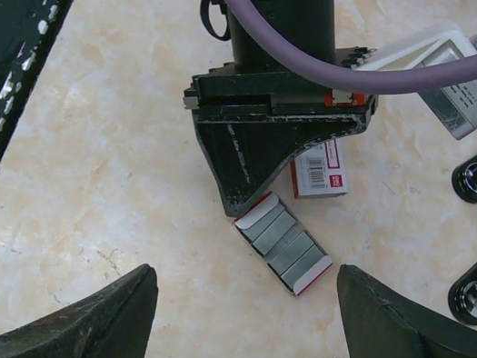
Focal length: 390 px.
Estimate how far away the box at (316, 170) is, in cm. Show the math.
Actual size ≈ 4.3 cm
Opposite edges: (292, 175), (344, 166)
Apparent size = √((344 - 292)² + (175 - 166)²) = 53 px
Distance from the camera = focal length · actual size / apparent size = 390 · 4.3 / 53 = 31.6 cm
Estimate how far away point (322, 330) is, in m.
0.286
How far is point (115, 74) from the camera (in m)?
0.304
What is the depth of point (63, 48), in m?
0.301
